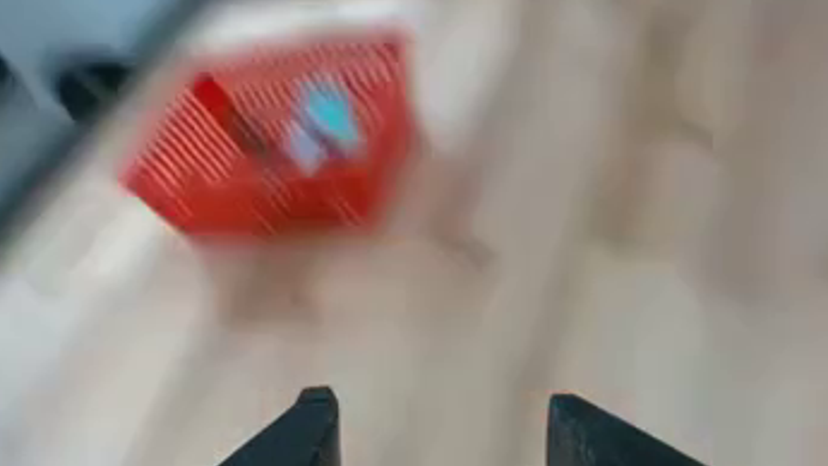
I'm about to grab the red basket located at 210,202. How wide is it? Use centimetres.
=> 15.4
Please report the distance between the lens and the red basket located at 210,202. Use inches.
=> 16.2
